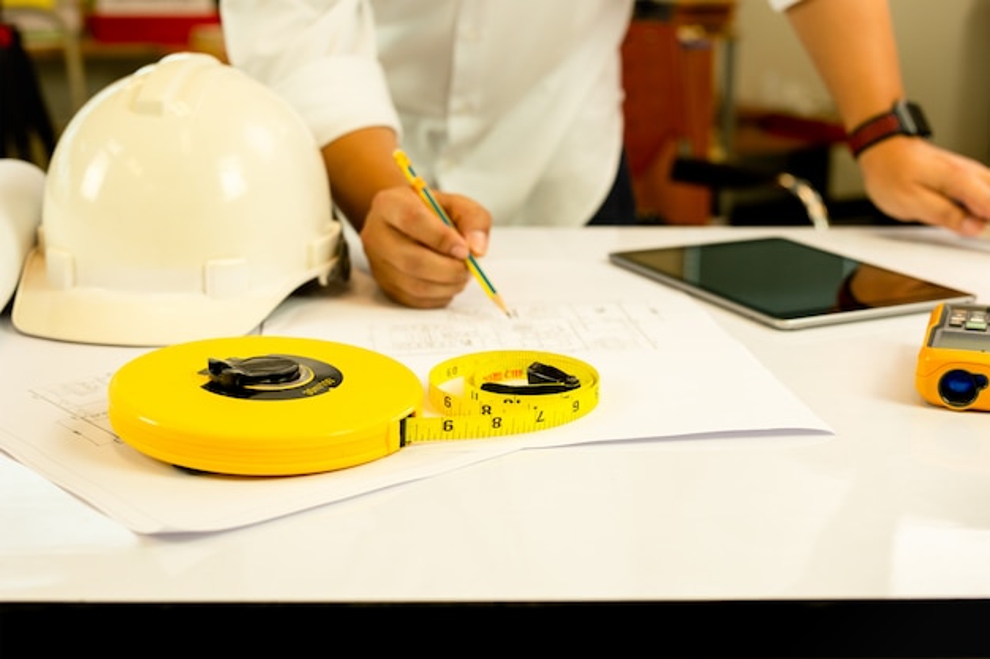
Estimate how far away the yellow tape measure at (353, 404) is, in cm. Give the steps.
Edges: (106, 404), (597, 404)
Real size ≈ 25.7 cm
Size in pixels = 597 - 106 = 491 px
Focal length ≈ 1060 px
Depth = focal length · real size / size in pixels = 1060 · 25.7 / 491 = 55.5 cm
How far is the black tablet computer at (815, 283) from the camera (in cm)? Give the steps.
Edges: (611, 253), (974, 297)
Real size ≈ 31.2 cm
Size in pixels = √((974 - 611)² + (297 - 253)²) = 366 px
Depth = focal length · real size / size in pixels = 1060 · 31.2 / 366 = 90.4 cm
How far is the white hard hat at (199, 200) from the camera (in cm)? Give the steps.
Edges: (27, 256), (344, 259)
Real size ≈ 22.2 cm
Size in pixels = √((344 - 27)² + (259 - 256)²) = 317 px
Depth = focal length · real size / size in pixels = 1060 · 22.2 / 317 = 74.2 cm
